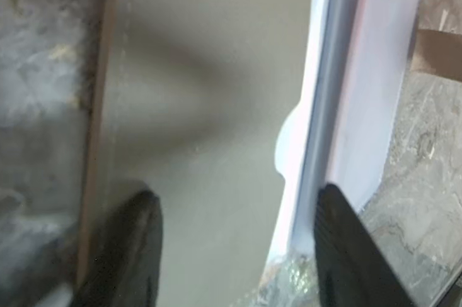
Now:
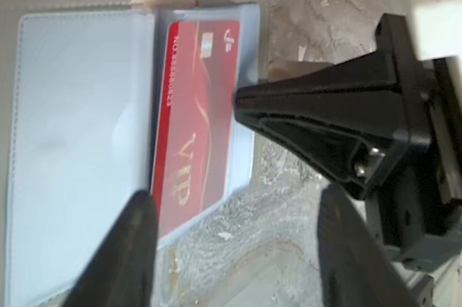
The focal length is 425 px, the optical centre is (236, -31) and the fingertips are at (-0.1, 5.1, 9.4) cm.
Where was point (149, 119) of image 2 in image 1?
[315, 94]
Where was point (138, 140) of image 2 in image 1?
[301, 118]
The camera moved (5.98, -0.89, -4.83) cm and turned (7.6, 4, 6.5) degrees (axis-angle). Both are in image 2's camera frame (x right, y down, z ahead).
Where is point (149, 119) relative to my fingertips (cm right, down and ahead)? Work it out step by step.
Match in image 1: (315, 94)
Lens distortion: small
Corrected for the turn = (315, 94) rotated by (-7.6, -4, -6.5) degrees = (305, 147)
Disparity in x = 305 - 149 = 156 px
Pixels from centre = 305 - 236 = 69 px
Depth = (focal length · move right - pixels from centre · move ahead) / disparity = (425 · 5.98 - 69 · (-4.83)) / 156 = (2541.5 - (-333.27)) / 156 = 2874.77 / 156 = 18.4 cm
Right of the camera ≈ -3.8 cm
Down from the camera ≈ 6.1 cm
From the fingertips = (right, down, depth) - fingertips = (-3.8, 6.1, 18.4) - (-0.1, 5.1, 9.4) = (-3.7, 1.0, 9.0) cm
Between the fingers? no
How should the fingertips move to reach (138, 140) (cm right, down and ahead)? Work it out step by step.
Match in image 1: (301, 118)
Lens distortion: small
Corrected for the turn = (301, 118) rotated by (-7.6, -4, -6.5) degrees = (294, 176)
Disparity in x = 294 - 138 = 156 px
Pixels from centre = 294 - 236 = 58 px
Depth = (focal length · move right - pixels from centre · move ahead) / disparity = (425 · 5.98 - 58 · (-4.83)) / 156 = (2541.5 - (-280.14)) / 156 = 2821.64 / 156 = 18.1 cm
Right of the camera ≈ -4.1 cm
Down from the camera ≈ 6.8 cm
From the fingertips = (right, down, depth) - fingertips = (-4.1, 6.8, 18.1) - (-0.1, 5.1, 9.4) = (-4.0, 1.7, 8.7) cm
Between the fingers? no
